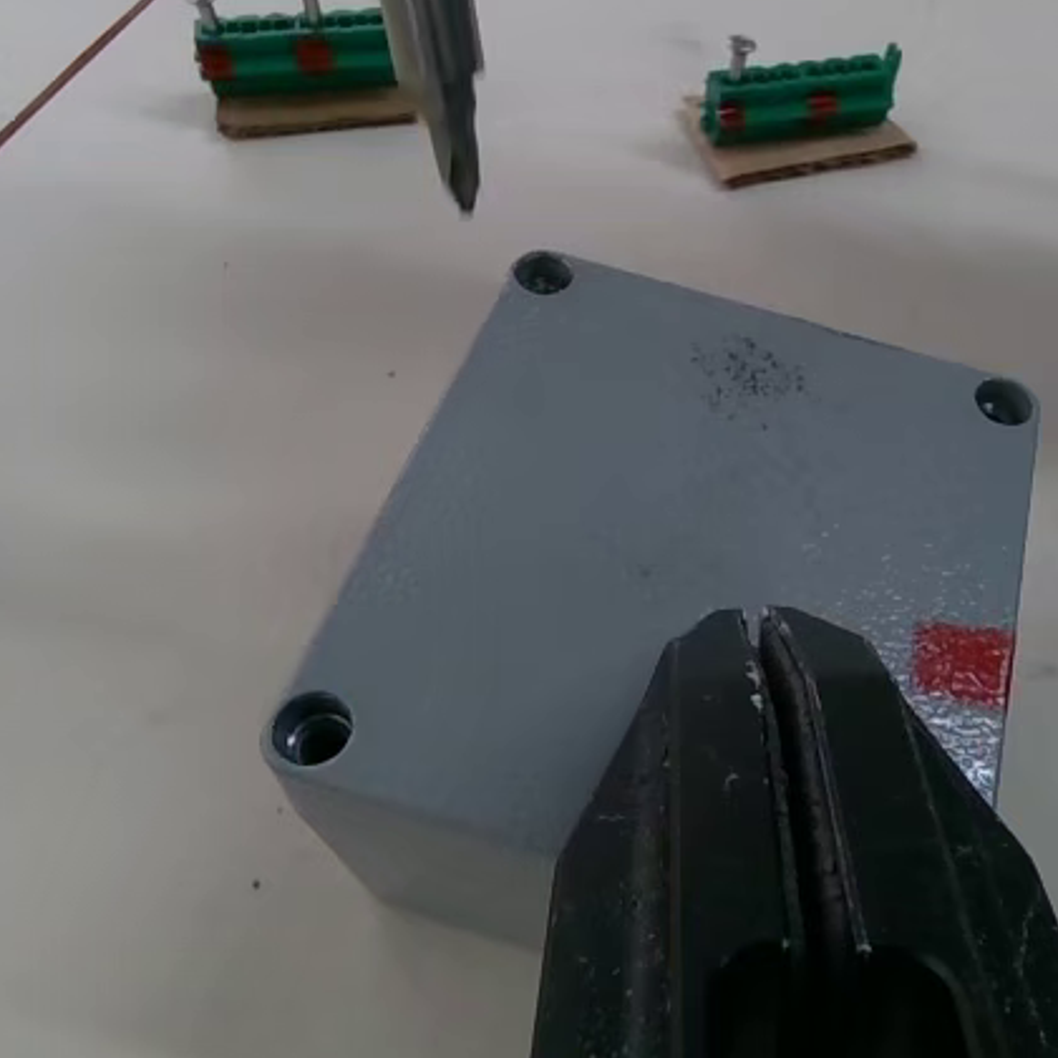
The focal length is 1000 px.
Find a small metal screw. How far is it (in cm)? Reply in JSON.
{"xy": [311, 8], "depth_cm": 20.8}
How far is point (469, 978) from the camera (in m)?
0.134
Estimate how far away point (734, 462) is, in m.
0.117
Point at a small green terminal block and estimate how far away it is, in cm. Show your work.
Location: (756, 104)
Edge pixels: (701, 113), (893, 84)
Size in the image = √((893 − 701)² + (113 − 84)²) = 194 px
Actual size ≈ 4.6 cm
Depth = focal length × actual size ÷ size in the image = 1000 × 4.6 ÷ 194 = 23.7 cm
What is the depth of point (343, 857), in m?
0.118
